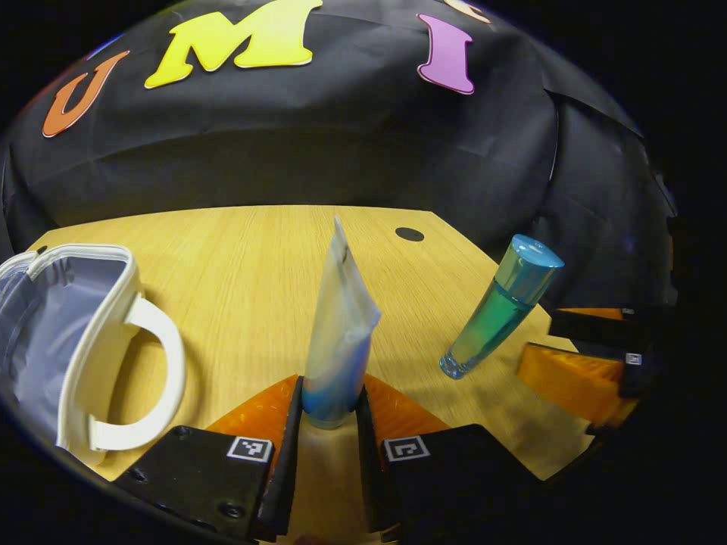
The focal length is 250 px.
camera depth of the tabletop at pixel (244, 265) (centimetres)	26.8
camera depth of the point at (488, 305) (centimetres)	15.0
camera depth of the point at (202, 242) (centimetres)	28.9
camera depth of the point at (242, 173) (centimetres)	35.6
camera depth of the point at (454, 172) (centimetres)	45.7
